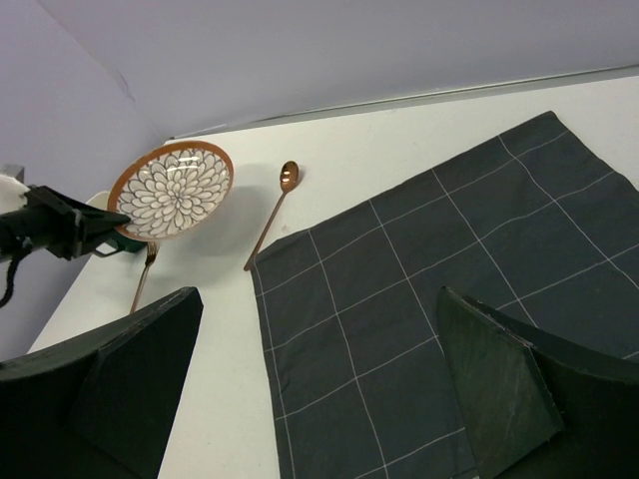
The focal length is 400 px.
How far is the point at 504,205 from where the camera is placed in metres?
0.478

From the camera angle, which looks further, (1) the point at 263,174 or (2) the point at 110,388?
(1) the point at 263,174

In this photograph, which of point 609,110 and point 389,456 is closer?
point 389,456

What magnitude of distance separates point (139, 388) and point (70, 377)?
0.098 feet

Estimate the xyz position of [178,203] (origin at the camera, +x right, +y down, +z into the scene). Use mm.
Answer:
(-219, -56, 626)

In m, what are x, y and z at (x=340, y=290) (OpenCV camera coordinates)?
(0.032, 0.068, 0.509)

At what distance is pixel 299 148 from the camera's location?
73.4 centimetres

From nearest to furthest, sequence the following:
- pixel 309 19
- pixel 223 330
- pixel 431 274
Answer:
pixel 431 274, pixel 223 330, pixel 309 19

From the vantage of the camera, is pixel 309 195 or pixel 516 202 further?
pixel 309 195

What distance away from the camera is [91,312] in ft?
2.372

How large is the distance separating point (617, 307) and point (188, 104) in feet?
2.905

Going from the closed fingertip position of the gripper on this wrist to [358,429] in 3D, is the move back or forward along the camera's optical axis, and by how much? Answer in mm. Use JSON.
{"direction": "forward", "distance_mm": 251}

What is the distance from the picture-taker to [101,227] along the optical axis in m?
0.541

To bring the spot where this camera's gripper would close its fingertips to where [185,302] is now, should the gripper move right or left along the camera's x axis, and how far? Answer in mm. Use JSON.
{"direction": "left", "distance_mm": 44}

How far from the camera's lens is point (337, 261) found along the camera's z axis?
53.7 centimetres

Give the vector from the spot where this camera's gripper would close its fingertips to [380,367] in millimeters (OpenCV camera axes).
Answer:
(71, 120, 278)

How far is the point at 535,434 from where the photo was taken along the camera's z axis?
78 mm

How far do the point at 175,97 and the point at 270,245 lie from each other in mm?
524

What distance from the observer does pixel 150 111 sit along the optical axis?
979mm

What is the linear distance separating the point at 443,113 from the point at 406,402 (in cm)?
44.2

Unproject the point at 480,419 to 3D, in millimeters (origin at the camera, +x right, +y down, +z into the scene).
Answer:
(45, 49, 106)

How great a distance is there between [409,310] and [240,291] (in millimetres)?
261

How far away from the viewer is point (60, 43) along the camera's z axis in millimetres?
809

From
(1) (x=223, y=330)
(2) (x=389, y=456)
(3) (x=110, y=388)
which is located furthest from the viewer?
(1) (x=223, y=330)

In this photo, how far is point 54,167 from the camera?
31.79 inches

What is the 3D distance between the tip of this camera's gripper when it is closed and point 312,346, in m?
0.351

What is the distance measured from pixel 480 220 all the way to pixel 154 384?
0.450m
